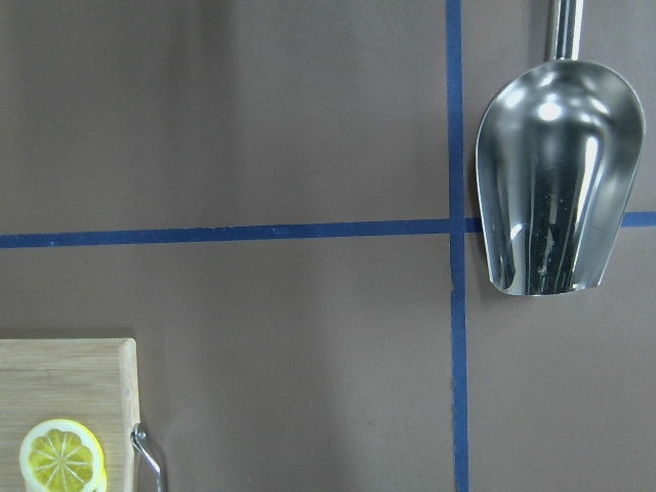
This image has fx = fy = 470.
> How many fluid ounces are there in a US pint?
16 fluid ounces
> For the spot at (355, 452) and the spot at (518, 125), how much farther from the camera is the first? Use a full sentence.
In this image, the spot at (355, 452) is behind the spot at (518, 125) by roughly 5.3 centimetres.
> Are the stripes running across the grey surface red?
No, the stripes are blue.
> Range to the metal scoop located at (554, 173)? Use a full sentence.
As far as I can tell, the metal scoop located at (554, 173) is 28.8 centimetres from the camera.
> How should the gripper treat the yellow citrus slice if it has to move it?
Hold it lightly by its edges so it doesn't get squashed.
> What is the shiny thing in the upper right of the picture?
It is a metal scoop.
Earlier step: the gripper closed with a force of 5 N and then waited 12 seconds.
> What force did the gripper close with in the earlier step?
5 N
